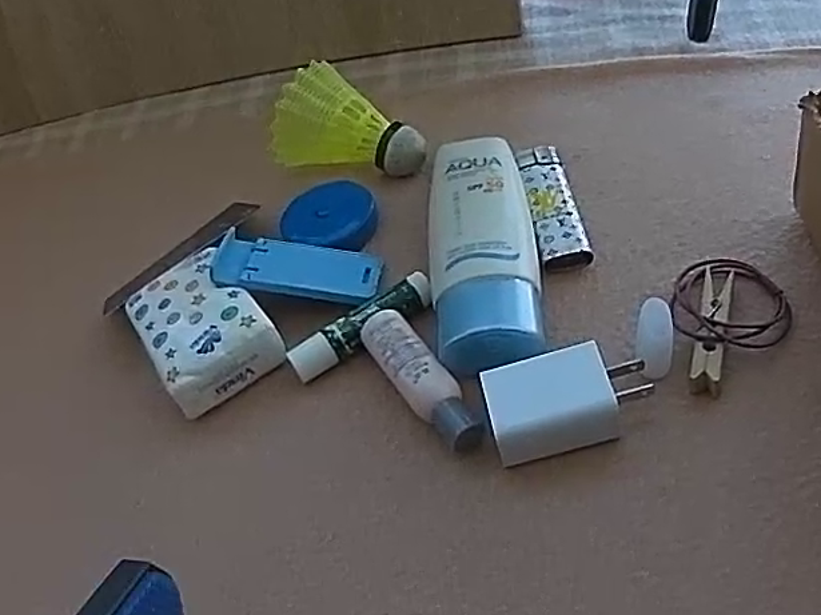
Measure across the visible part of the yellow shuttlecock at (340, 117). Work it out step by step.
Physical span ≈ 7.2 cm
Edges: (272, 113), (403, 122)
Span in the image = √((403 - 272)² + (122 - 113)²) = 131 px
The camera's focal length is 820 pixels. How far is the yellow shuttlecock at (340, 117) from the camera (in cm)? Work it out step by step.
Depth = focal length · physical span / span in the image = 820 · 7.2 / 131 = 45.1 cm
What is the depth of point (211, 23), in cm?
49.5
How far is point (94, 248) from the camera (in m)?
0.442
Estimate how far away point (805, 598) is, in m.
0.263
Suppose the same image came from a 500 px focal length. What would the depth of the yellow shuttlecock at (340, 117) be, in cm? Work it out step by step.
Depth = focal length · physical span / span in the image = 500 · 7.2 / 131 = 27.5 cm
